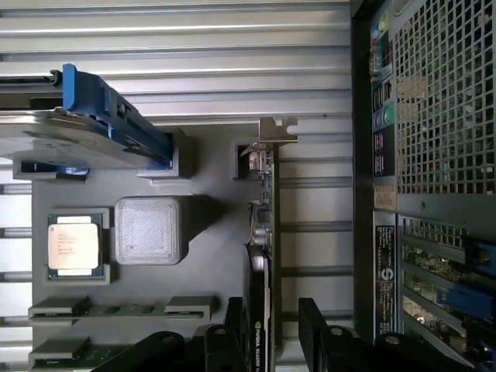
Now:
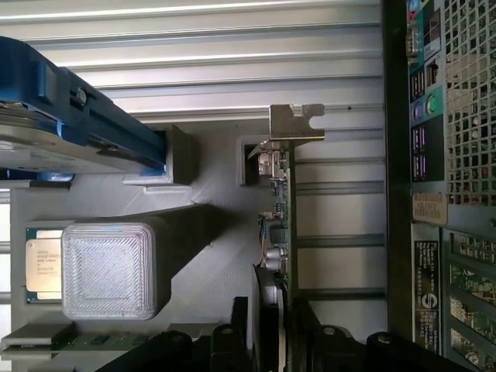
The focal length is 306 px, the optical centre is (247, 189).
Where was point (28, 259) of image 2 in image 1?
[50, 241]
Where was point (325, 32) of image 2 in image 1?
[305, 52]
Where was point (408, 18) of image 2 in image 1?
[371, 43]
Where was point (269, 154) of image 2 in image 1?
[257, 153]
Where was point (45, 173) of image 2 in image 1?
[64, 167]
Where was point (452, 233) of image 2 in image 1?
[405, 218]
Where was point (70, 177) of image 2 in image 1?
[85, 171]
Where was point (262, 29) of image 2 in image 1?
[252, 47]
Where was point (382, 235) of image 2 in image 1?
[350, 222]
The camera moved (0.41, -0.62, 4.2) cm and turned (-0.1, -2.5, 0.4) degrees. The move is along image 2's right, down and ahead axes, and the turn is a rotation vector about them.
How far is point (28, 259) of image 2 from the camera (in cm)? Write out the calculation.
In image 1: (50, 241)
Lens distortion: small
Corrected for the turn = (50, 241) rotated by (0.1, 2.5, -0.4) degrees = (69, 240)
Shift in x = 69 − 28 = 41 px
Pixels from centre = 69 − 247 = -178 px
Depth = (focal length × move right − pixels from centre × move ahead) ÷ shift = (306 × 0.41 − (-178) × 4.2) ÷ 41 = (125.46 − (-747.6)) ÷ 41 = 873.06 ÷ 41 = 21.3 cm
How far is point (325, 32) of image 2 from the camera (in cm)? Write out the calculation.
In image 1: (305, 52)
Lens distortion: small
Corrected for the turn = (305, 52) rotated by (0.1, 2.5, -0.4) degrees = (318, 50)
Shift in y = 50 − 32 = 18 px
Pixels from centre = 50 − 189 = -139 px
Depth = (focal length × move down − pixels from centre × move ahead) ÷ shift = (306 × (-0.62) − (-139) × 4.2) ÷ 18 = (-189.72 − (-583.8)) ÷ 18 = 394.08 ÷ 18 = 21.9 cm
